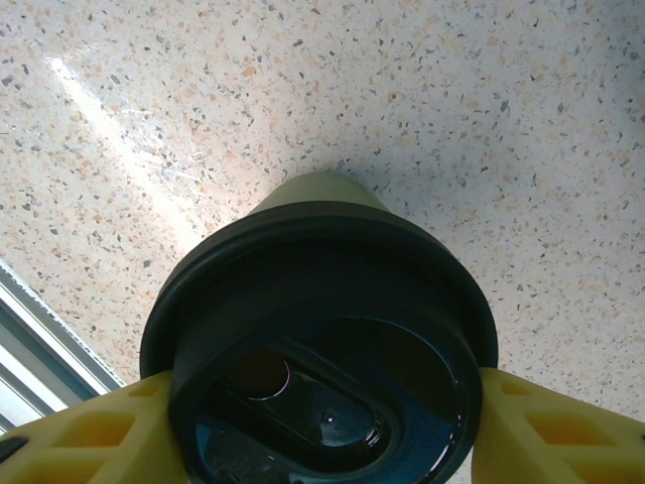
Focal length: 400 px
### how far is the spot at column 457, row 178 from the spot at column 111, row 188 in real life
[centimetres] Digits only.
16.8

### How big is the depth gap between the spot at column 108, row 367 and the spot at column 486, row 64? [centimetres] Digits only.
5.7

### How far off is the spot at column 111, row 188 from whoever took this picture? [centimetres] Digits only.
19.0

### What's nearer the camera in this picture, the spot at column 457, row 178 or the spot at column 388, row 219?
spot at column 388, row 219

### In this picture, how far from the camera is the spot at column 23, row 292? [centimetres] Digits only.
21.0

